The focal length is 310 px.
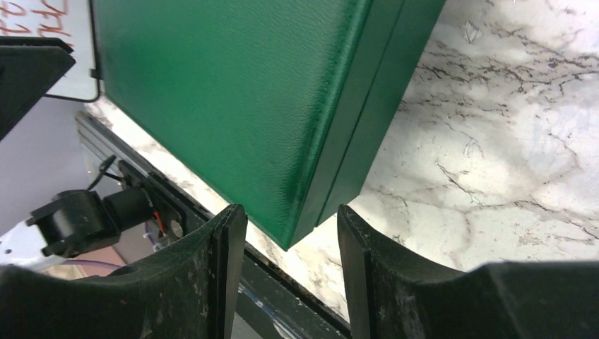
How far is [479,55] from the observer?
16.7cm

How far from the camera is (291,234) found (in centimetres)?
17.4

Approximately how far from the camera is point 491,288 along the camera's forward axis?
0.108 feet

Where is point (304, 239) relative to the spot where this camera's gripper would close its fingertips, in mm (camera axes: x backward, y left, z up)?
(-161, -9, -50)

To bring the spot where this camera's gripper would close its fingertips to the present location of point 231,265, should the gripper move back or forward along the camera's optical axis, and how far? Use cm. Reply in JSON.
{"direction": "back", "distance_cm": 3.2}

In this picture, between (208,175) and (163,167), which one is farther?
(163,167)

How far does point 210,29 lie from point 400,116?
12.9 centimetres

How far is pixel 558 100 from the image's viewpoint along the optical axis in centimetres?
15.3

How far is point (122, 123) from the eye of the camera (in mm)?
501

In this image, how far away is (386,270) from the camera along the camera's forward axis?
6.9 cm

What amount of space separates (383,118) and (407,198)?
66 mm

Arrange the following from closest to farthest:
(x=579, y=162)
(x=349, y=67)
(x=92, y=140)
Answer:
(x=349, y=67) → (x=579, y=162) → (x=92, y=140)

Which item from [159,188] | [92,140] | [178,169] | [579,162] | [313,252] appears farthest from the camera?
[92,140]

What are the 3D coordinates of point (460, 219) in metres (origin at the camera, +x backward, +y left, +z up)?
(-0.204, -0.106, -0.032)

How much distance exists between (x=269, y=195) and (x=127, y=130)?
0.427 meters

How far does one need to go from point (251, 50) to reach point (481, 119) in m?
0.135

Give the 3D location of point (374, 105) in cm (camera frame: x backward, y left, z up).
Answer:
(-16.5, -3.9, 3.5)

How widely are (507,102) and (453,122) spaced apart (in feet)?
0.097

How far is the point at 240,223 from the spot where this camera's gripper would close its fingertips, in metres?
0.026

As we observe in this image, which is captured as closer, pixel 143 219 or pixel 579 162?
pixel 579 162

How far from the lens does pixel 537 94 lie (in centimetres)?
15.7

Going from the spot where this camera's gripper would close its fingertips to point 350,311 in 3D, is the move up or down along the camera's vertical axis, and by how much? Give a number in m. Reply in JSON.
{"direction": "down", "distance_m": 0.031}

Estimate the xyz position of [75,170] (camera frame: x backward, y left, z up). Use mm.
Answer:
(-687, 512, 2)

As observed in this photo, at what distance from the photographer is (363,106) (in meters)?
0.155

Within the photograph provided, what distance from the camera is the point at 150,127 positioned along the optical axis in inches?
9.17

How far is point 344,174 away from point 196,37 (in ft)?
0.382

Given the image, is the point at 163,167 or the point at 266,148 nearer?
the point at 266,148
